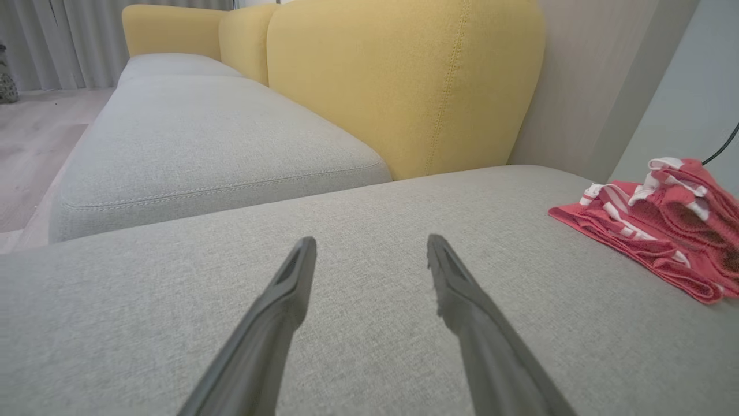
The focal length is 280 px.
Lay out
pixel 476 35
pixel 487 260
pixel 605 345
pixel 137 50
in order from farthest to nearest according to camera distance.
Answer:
pixel 137 50
pixel 476 35
pixel 487 260
pixel 605 345

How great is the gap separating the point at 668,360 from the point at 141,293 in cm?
36.1

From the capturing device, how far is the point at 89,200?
353 mm

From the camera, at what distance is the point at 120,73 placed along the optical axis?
8.456ft

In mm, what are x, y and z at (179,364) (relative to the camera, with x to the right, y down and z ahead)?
(-101, 77, 145)

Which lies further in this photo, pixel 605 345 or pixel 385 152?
pixel 385 152

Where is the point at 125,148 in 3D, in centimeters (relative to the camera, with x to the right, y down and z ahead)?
(-39.7, -11.8, 44.3)

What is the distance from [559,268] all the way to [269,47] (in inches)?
55.48

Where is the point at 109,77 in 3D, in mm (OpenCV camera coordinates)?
(-2479, -1366, 2549)

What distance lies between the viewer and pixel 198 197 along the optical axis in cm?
40.5

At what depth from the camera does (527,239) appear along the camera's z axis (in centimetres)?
28.3

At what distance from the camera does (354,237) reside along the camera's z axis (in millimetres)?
260

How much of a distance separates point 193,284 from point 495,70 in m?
0.589

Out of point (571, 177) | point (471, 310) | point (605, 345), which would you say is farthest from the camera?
point (571, 177)

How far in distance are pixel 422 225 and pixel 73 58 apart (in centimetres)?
369.2

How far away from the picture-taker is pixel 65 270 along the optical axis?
0.200 m

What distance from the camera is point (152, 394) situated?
5.16 inches

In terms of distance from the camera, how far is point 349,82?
0.737 metres

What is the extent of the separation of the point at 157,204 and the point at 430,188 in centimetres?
37.7

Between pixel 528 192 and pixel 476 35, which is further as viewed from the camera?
pixel 476 35

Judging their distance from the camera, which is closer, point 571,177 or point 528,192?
point 528,192

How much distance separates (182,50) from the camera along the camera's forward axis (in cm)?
208.6

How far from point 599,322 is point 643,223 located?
0.579 feet
